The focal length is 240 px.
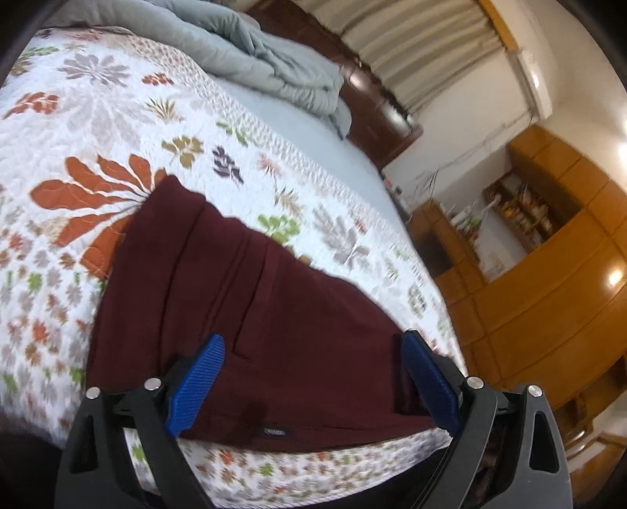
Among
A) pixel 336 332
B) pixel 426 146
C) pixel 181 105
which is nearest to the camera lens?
pixel 336 332

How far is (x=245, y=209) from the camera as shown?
0.990 feet

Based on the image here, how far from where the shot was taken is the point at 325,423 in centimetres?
17.3

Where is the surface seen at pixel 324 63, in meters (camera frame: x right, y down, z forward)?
(0.066, -1.178, 1.031)

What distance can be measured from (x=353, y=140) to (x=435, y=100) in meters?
0.878

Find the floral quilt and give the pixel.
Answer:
[98,129]

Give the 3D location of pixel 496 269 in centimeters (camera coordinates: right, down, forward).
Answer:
(187.9, 2.8, 194.6)

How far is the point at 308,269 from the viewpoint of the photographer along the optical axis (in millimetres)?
256

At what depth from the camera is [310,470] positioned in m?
0.162

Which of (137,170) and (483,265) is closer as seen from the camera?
(137,170)

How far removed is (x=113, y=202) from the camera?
0.141 meters

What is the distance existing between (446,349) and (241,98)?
97.2 centimetres

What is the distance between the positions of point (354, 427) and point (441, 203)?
256.3 centimetres

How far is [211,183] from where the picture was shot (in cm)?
26.9

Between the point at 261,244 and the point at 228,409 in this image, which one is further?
the point at 261,244

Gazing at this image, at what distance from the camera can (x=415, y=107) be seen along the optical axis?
60.23 inches

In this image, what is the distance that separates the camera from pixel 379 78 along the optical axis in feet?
4.547

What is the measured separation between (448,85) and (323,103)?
1.284 meters

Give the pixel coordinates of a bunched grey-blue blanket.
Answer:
[251,51]
